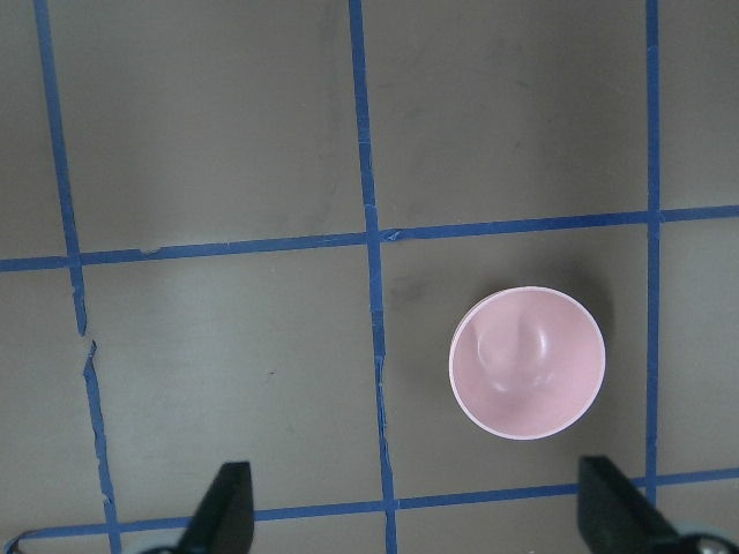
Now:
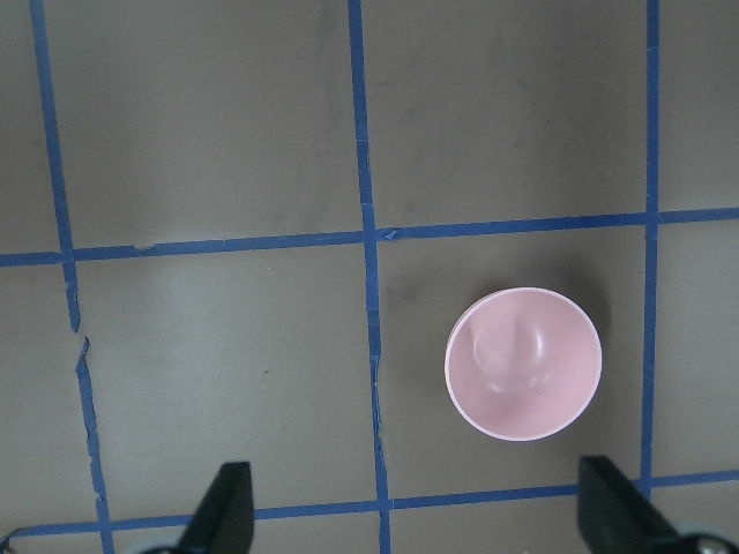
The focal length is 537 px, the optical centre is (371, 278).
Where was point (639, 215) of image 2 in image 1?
[640, 213]
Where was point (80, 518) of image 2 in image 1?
[88, 520]
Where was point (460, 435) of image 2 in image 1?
[464, 435]
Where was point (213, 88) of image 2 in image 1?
[216, 92]
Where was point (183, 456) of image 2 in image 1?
[189, 458]
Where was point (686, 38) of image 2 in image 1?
[685, 37]
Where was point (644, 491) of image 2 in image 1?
[649, 489]
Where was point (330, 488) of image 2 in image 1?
[336, 489]
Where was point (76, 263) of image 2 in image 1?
[83, 267]
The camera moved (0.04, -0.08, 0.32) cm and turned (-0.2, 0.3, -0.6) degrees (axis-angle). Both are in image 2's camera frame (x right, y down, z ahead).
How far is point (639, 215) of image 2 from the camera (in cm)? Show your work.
Match in image 1: (640, 213)
Lens distortion: small
Without the rotation = (640, 213) rotated by (0.2, -0.3, 0.6) degrees = (637, 214)
Parallax in x = 637 - 639 = -2 px, too small to triangulate
Estimated depth ≈ 44.9 cm
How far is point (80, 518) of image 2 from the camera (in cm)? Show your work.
Match in image 1: (88, 520)
Lens distortion: small
Without the rotation = (88, 520) rotated by (0.2, -0.3, 0.6) degrees = (82, 515)
Parallax in y = 515 - 518 = -3 px, too small to triangulate
Estimated depth ≈ 46.8 cm
